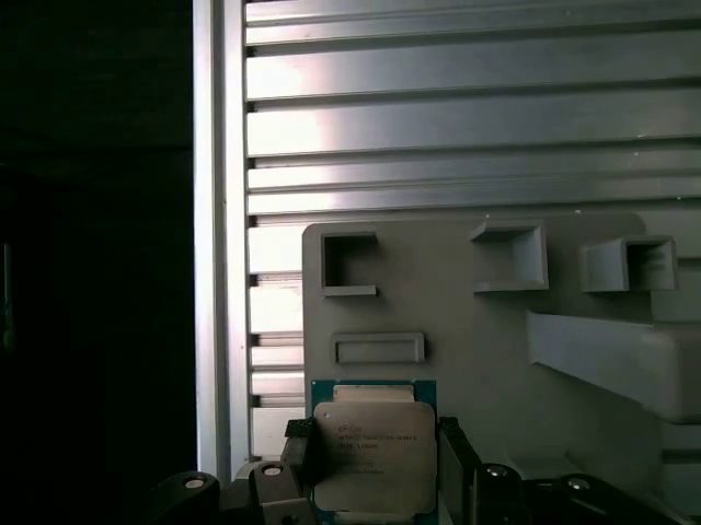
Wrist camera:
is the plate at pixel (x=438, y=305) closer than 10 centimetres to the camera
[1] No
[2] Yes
[1]
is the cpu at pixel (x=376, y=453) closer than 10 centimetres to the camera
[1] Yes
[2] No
[2]
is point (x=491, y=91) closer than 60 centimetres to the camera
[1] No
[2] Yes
[2]
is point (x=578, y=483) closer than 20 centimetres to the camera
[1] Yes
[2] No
[1]
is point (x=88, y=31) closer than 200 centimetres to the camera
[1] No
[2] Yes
[2]
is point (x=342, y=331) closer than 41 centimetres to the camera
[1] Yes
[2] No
[1]
